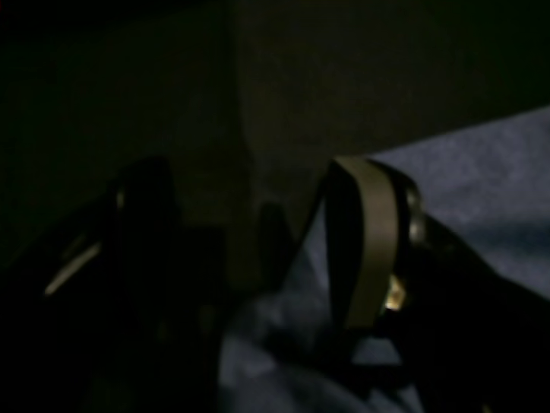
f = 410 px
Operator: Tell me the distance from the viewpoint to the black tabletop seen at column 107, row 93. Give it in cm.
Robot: 27.3
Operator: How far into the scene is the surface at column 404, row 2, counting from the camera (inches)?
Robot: 10.3
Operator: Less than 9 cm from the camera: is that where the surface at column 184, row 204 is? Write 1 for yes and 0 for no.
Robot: 0
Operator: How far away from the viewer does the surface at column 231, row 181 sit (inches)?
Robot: 9.0
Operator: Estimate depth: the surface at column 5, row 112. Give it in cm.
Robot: 28.2
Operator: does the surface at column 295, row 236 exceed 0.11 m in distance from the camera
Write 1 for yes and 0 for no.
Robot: 1
